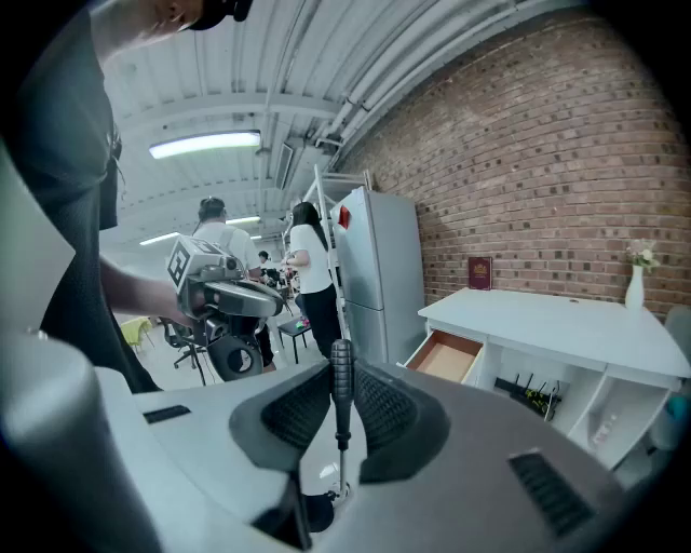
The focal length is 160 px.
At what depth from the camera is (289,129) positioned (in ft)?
5.341

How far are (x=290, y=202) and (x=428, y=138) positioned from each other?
3448 millimetres

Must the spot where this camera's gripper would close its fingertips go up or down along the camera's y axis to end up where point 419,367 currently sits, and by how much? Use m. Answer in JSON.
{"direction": "down", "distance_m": 0.435}

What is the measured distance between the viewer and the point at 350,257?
4.203 ft

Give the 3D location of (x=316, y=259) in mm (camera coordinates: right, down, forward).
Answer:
(-185, -126, 1141)

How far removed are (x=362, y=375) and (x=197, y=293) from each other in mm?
235

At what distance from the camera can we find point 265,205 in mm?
3718

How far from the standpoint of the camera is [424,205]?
1.230 m

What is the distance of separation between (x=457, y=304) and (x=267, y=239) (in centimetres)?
426.3

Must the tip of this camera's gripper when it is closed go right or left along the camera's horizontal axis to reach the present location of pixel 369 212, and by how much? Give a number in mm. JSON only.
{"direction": "right", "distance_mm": 183}

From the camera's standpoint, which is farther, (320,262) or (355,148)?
(355,148)

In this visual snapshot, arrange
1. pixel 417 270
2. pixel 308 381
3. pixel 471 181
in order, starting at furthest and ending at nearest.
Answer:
pixel 417 270 > pixel 471 181 > pixel 308 381

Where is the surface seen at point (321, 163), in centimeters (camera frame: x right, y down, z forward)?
(-32.6, -171.0, 215.2)

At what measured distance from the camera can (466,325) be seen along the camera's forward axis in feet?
1.922

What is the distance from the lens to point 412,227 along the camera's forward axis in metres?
1.230

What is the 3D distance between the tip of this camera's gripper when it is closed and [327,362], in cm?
0.7

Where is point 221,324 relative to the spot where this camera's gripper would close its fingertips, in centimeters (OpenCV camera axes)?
(-17.5, 1.8, 10.1)

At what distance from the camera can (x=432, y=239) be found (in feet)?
4.080

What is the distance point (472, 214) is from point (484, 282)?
47.1cm

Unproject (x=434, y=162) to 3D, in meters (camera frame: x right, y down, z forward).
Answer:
(0.722, -0.907, 1.033)

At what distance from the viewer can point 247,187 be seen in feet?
8.566

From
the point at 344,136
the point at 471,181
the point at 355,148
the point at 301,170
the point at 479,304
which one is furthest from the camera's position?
the point at 301,170

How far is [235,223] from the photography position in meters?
3.635

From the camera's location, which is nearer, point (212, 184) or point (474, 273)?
point (474, 273)

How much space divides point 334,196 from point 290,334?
154.9cm

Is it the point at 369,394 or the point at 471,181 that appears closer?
the point at 369,394

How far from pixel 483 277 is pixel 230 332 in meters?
1.306
